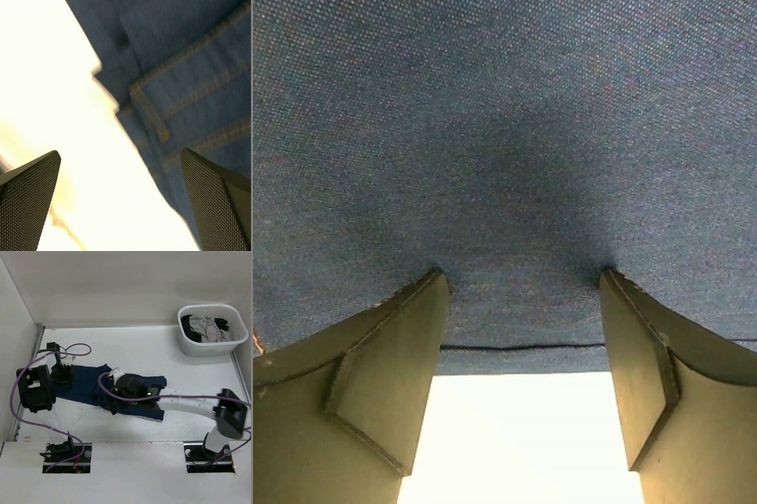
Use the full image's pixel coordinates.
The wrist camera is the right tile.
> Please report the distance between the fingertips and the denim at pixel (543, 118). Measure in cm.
5.7 cm from the fingertips.
